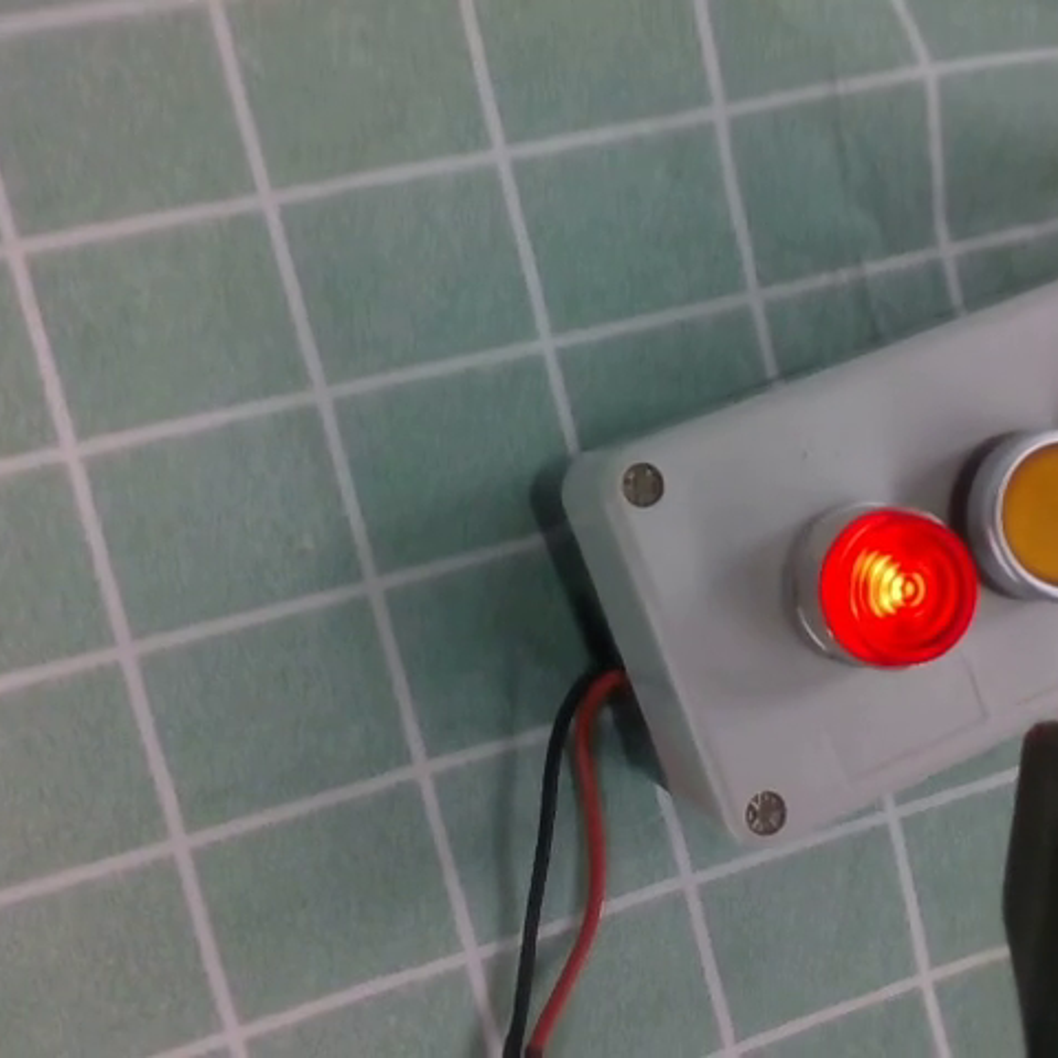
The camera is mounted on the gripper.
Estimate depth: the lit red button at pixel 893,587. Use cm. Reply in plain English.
The z-distance from the camera to the lit red button at pixel 893,587 is 20.5 centimeters.
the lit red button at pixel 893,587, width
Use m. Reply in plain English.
From the image, the width of the lit red button at pixel 893,587 is estimated at 0.028 meters.
